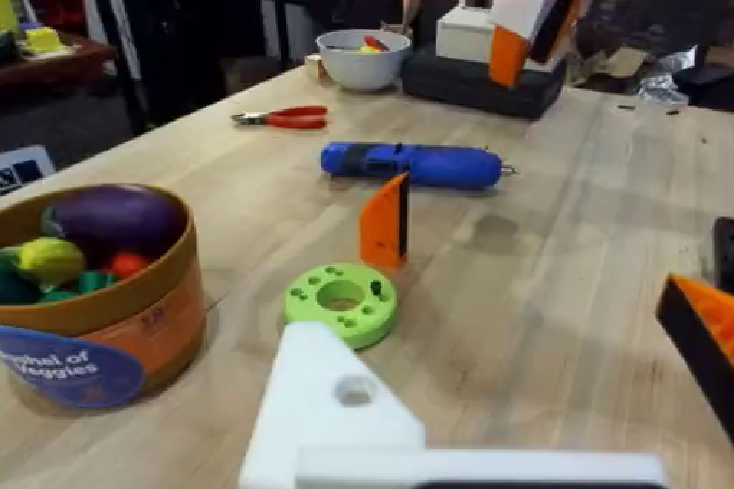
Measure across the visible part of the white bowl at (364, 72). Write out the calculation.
Real size ≈ 12.5 cm
Edges: (323, 59), (403, 59)
Size in pixels = 403 − 323 = 80 px
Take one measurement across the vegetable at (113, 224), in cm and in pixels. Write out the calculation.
Real size ≈ 4.7 cm
Edges: (109, 184), (116, 251)
Size in pixels = √((116 − 109)² + (251 − 184)²) = 67 px
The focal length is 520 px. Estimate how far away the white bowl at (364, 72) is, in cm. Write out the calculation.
Distance from the camera = focal length × real size / size in pixels = 520 × 12.5 / 80 = 81.2 cm
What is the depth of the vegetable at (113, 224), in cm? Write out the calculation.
Distance from the camera = focal length × real size / size in pixels = 520 × 4.7 / 67 = 36.5 cm
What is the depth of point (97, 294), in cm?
28.2
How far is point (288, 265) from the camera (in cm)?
47.2
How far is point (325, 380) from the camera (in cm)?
13.5
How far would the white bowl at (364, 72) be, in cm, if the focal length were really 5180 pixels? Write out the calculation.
Distance from the camera = focal length × real size / size in pixels = 5180 × 12.5 / 80 = 809.4 cm
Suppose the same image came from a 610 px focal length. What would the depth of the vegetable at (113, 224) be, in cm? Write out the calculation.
Distance from the camera = focal length × real size / size in pixels = 610 × 4.7 / 67 = 42.8 cm
